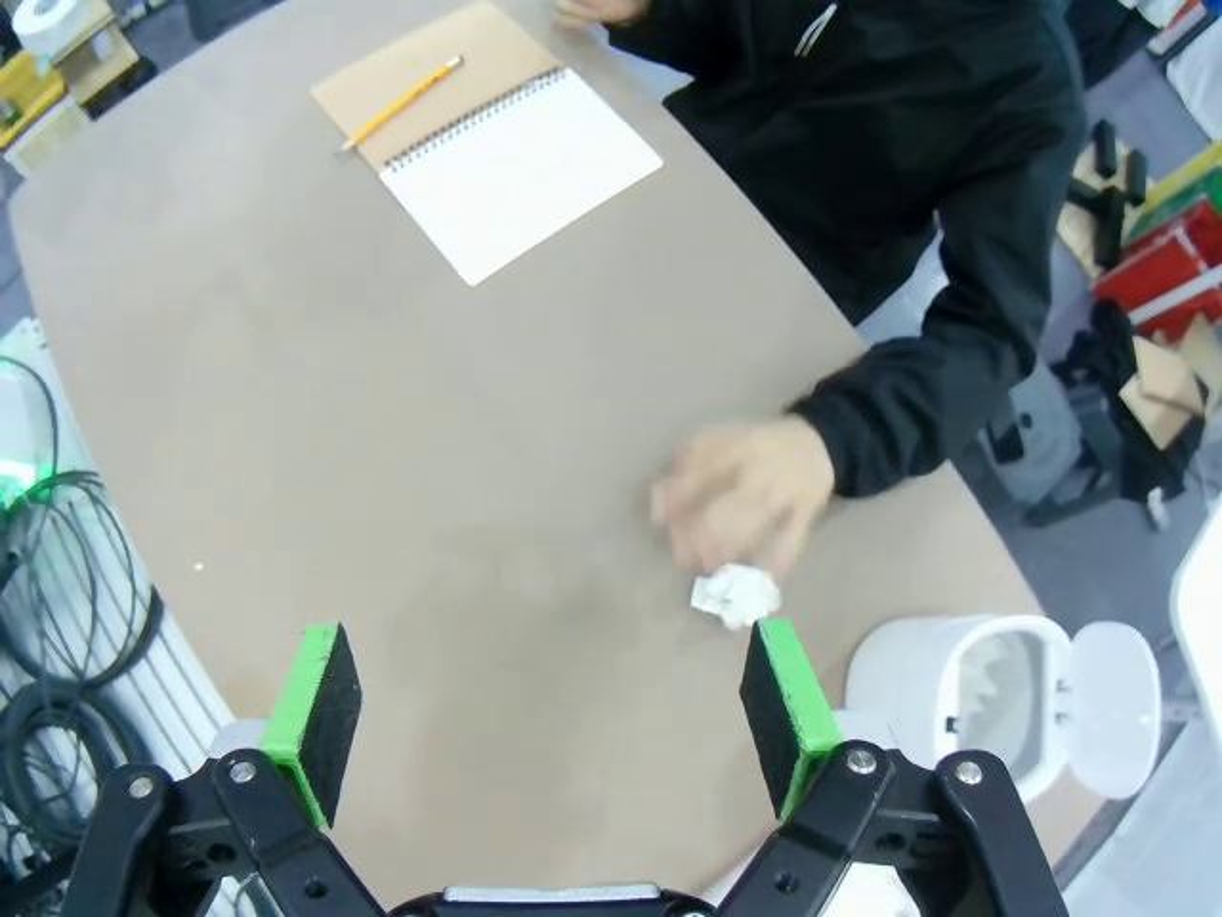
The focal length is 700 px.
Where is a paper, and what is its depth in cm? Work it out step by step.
Position in the image: (739, 593)
Opposite edges: (703, 611), (772, 579)
Size in pixels = √((772 − 703)² + (611 − 579)²) = 76 px
Physical size ≈ 5.7 cm
Depth = focal length × physical size ÷ size in pixels = 700 × 5.7 ÷ 76 = 52.5 cm
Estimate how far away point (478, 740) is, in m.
0.474
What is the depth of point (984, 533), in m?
0.561
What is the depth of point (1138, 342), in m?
1.144
